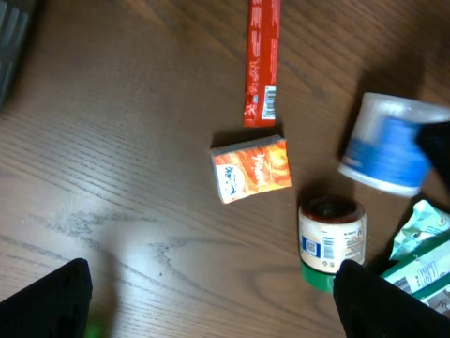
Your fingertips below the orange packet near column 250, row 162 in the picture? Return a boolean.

True

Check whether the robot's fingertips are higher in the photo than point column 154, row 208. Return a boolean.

False

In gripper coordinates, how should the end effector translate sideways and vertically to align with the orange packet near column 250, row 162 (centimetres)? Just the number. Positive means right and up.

[3.9, -5.1]

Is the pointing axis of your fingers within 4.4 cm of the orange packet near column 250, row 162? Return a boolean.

False

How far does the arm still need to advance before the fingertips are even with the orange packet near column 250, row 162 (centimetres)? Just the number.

19.5

